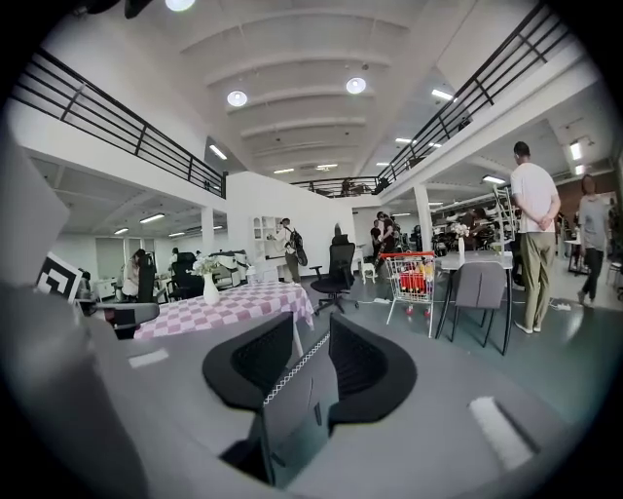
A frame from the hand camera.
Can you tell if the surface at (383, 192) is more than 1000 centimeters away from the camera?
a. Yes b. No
b
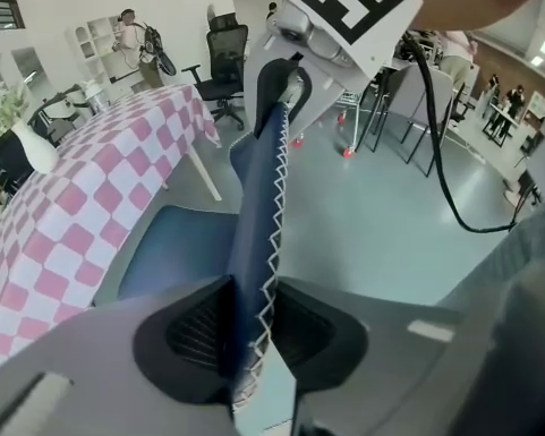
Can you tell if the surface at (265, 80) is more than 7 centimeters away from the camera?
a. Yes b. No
a
